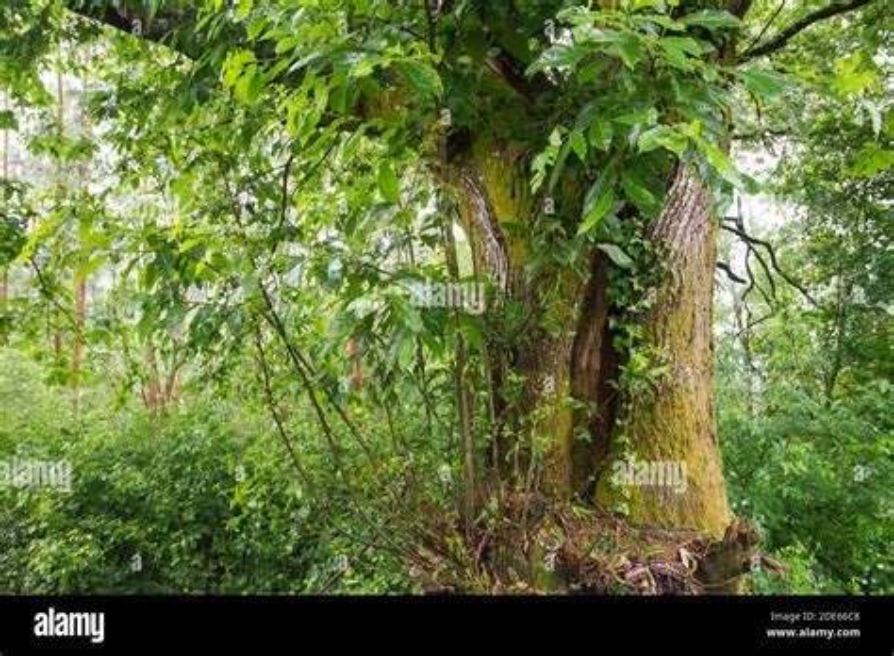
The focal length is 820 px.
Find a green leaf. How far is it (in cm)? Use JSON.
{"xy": [711, 19], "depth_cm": 232.8}
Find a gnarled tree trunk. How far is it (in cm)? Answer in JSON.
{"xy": [595, 345], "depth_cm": 360.0}
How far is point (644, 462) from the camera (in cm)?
351.9
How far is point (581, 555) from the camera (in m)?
3.088
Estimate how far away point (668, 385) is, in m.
3.580
